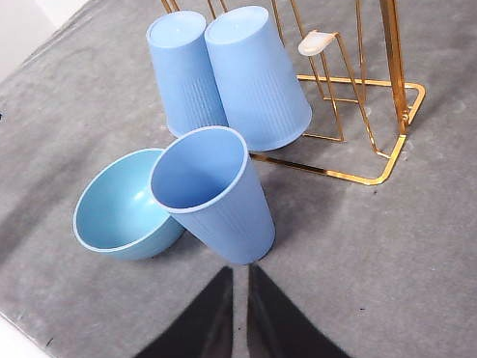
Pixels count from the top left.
the cup near [204, 181] longest visible dimension = 4.6in.
the cup near [204, 181] width estimate = 2.8in.
depth reading for the cup near [204, 181] = 14.9in.
